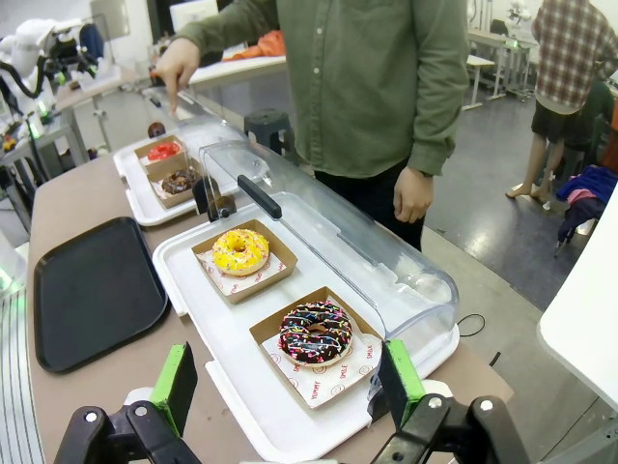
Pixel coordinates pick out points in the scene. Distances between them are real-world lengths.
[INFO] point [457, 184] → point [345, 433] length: 212.2 centimetres
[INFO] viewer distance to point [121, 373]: 42.9 centimetres
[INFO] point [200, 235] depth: 62.6 centimetres
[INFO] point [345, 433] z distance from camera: 35.1 centimetres
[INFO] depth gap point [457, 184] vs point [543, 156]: 44.9 centimetres
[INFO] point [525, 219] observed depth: 184.3 centimetres
